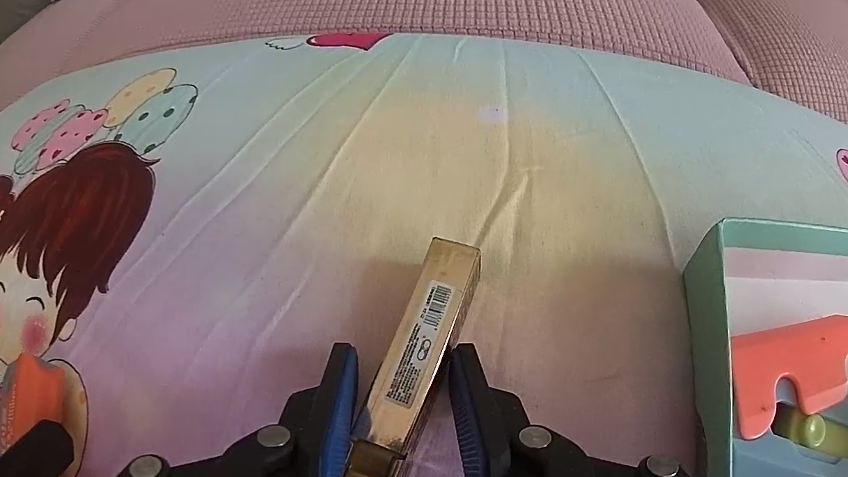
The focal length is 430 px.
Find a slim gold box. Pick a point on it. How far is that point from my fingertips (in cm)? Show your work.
Where the fingertips would meet: pixel (401, 362), depth ≈ 12.9 cm
Slim gold box: pixel (392, 417), depth ≈ 10.2 cm
Ahead = object depth - fingertip depth = 10.2 - 12.9 = -2.7 cm
Right of the fingertips ≈ -0.3 cm
Down from the fingertips ≈ 0.7 cm
Straight-line distance = √(ahead² + right² + down²) = √((-2.7)² + (-0.3)² + 0.7²) = 2.8 cm
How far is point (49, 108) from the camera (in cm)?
27.3
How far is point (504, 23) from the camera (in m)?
0.249
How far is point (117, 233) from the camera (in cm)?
17.1
